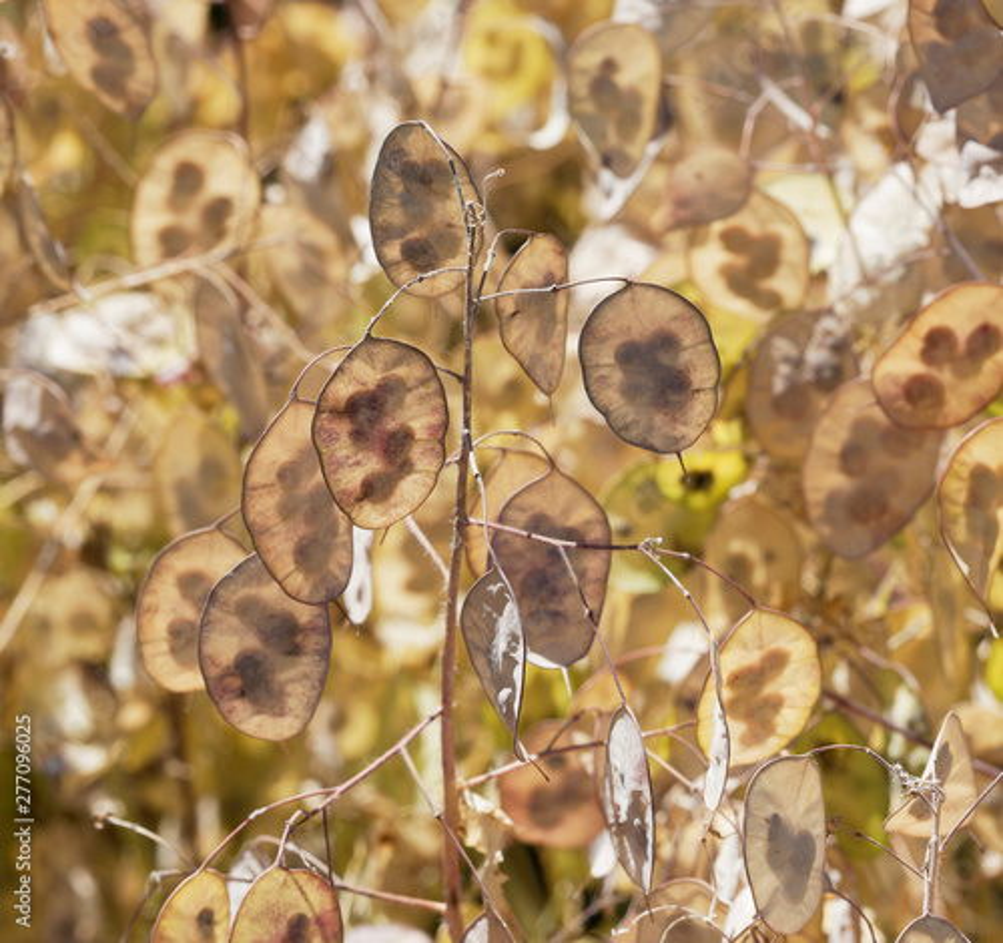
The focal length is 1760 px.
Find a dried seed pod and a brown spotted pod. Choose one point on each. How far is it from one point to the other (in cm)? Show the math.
Dried seed pod: at (295, 510), depth ≈ 37.4 cm
Brown spotted pod: at (382, 432), depth ≈ 35.8 cm
Difference in the image plane ≈ 2.5 cm
Depth difference = 37.4 − 35.8 = 1.6 cm
Straight-line distance = √(difference in the image plane² + depth difference²) = √(2.5² + 1.6²) = 3.0 cm
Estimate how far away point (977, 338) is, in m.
0.427
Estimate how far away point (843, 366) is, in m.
0.483
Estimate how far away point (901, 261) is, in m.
0.482
